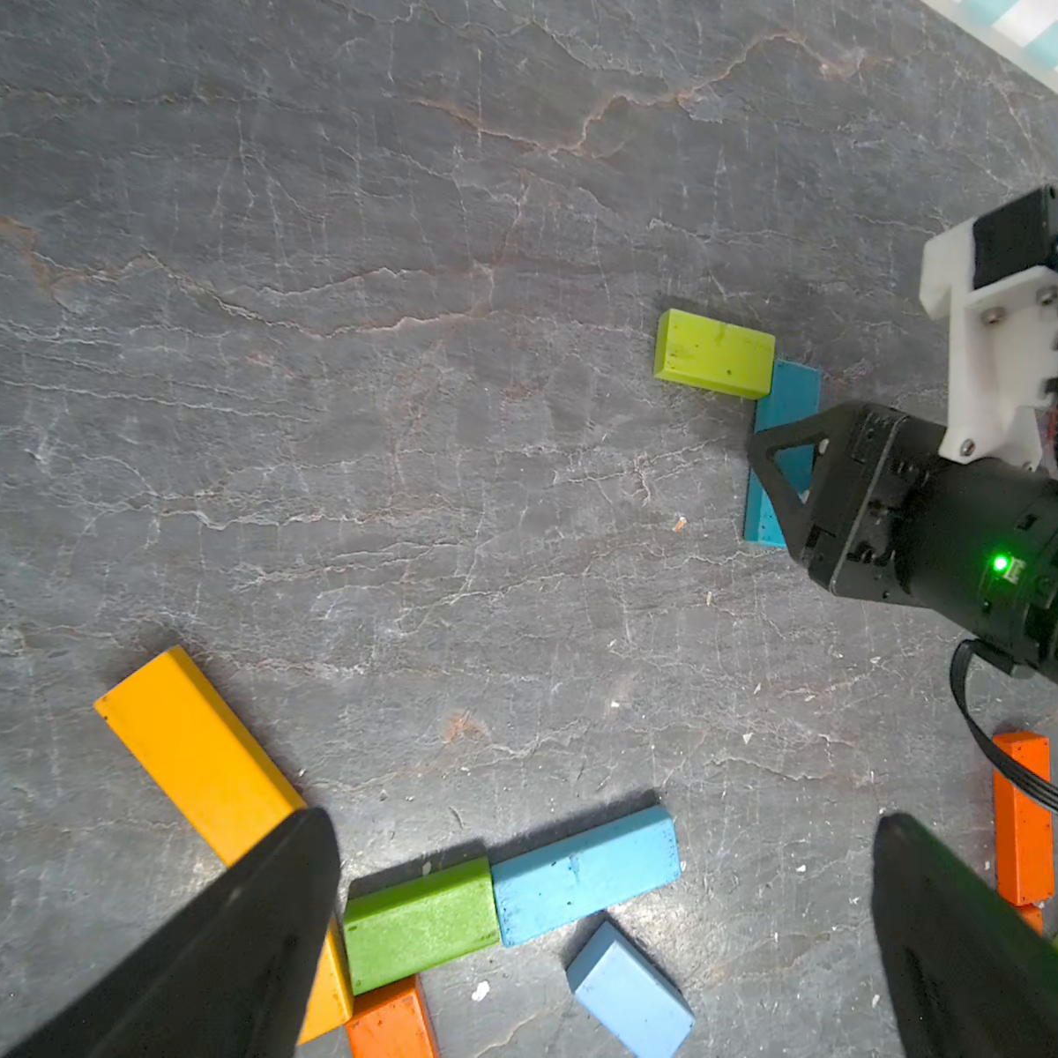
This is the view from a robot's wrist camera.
the small yellow block at [711, 354] width (inches): 1.3
the small yellow block at [711, 354] depth estimate (inches): 11.6
